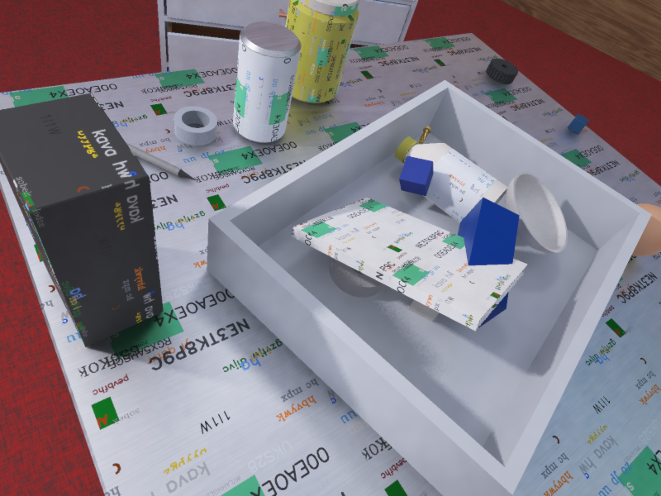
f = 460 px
Compute the norm of the vector from the box at 85,211 to the gear at 501,71. Tell me briefly. 74.3cm
Compute the norm of the vector from the block at 416,175 to the cube at 577,124. Tell me briefly. 42.1cm
Compute the norm of the vector from the surface at 499,236 to the surface at 338,48. Tell me briefly. 31.6cm
Compute the norm of the vector from the surface at 5,189 to the surface at 361,321. Tell me briefly. 36.5cm
Compute the norm of the vector from the surface at 323,352 to the surface at 551,117. Tell me briefly. 63.1cm
